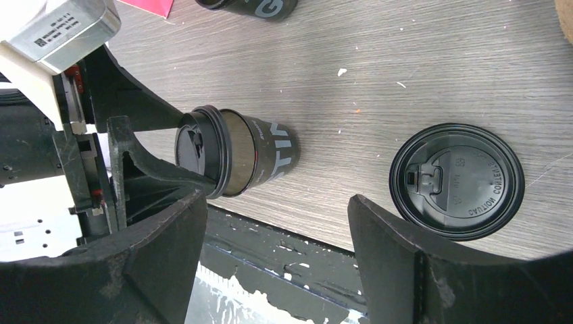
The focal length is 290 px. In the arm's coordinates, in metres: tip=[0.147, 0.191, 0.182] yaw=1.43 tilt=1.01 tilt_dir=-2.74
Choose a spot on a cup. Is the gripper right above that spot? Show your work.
Cup: at (239, 148)
Spot straight below the gripper: (392, 176)
Gap right in the picture: about -0.098 m
Gap up in the picture: about 0.027 m
Picture right, in the arm's axes = (cos(yaw), sin(yaw)) = (cos(1.43), sin(1.43)) = (0.140, 0.990)
Picture up, in the arm's axes = (-sin(yaw), cos(yaw)) = (-0.990, 0.140)
Move = gap right * picture right + gap up * picture up = -0.098 * (0.140, 0.990) + 0.027 * (-0.990, 0.140) = (-0.040, -0.093) m
New position = tip + move = (0.147, 0.191) + (-0.040, -0.093) = (0.107, 0.098) m
Distance to move = sqrt((-0.040)^2 + (-0.093)^2) = 0.101 m
Lined up (within 0.02 m)? 0.101 >= 0.02, so no
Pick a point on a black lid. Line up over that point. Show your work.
Black lid: at (456, 171)
Spot straight below the gripper: (392, 176)
Gap right in the picture: about 0.057 m
Gap up in the picture: about 0.008 m
Picture right, in the arm's axes = (cos(yaw), sin(yaw)) = (cos(1.43), sin(1.43)) = (0.140, 0.990)
Picture up, in the arm's axes = (-sin(yaw), cos(yaw)) = (-0.990, 0.140)
Move = gap right * picture right + gap up * picture up = 0.057 * (0.140, 0.990) + 0.008 * (-0.990, 0.140) = (0.000, 0.058) m
New position = tip + move = (0.147, 0.191) + (0.000, 0.058) = (0.147, 0.249) m
Distance to move = sqrt(0.000^2 + 0.058^2) = 0.058 m
Lined up before the move (within 0.02 m)? 0.058 >= 0.02, so no
